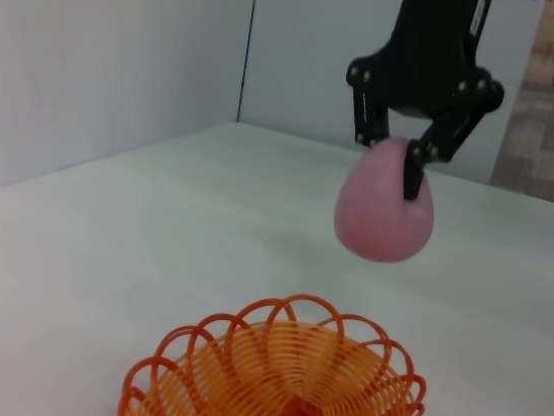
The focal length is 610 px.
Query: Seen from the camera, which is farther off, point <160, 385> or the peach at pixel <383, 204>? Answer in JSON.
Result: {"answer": "peach at pixel <383, 204>"}
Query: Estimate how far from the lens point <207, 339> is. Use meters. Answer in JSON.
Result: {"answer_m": 0.319}
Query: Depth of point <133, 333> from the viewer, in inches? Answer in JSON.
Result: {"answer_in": 14.8}
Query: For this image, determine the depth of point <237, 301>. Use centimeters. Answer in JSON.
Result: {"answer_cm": 42.8}
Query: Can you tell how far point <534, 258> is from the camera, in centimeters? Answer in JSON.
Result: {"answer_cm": 57.9}
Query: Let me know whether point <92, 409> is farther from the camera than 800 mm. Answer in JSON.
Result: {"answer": false}
